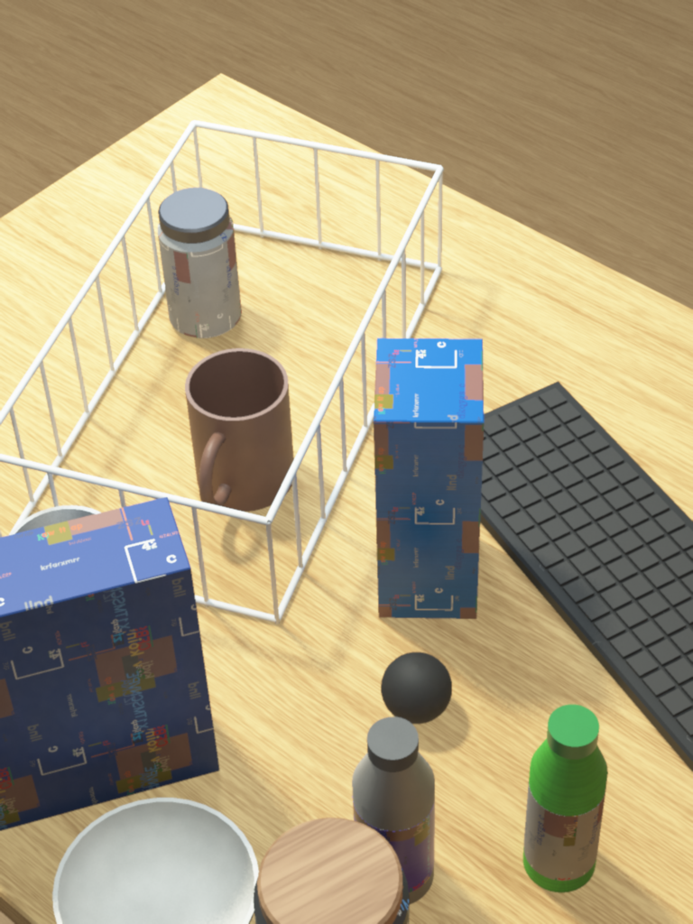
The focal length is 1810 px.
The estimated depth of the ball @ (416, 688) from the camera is 1.2 m.
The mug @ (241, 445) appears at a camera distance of 1.3 m.
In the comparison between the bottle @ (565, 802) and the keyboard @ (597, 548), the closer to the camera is the bottle.
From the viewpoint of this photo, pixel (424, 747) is 1.2 m away.
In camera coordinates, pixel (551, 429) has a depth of 1.4 m.
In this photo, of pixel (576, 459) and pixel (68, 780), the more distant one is pixel (576, 459).
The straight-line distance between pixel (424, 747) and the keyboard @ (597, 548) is 0.2 m.
